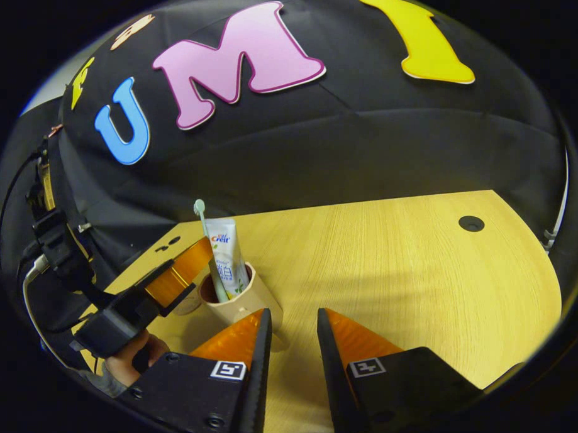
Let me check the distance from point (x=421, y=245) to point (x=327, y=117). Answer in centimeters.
30.0 cm
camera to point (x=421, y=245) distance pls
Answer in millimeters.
263 mm
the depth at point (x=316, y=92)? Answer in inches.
11.8 in
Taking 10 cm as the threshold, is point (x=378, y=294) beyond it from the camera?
yep
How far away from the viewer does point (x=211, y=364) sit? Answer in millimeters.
62 mm
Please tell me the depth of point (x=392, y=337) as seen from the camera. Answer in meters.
0.157 m
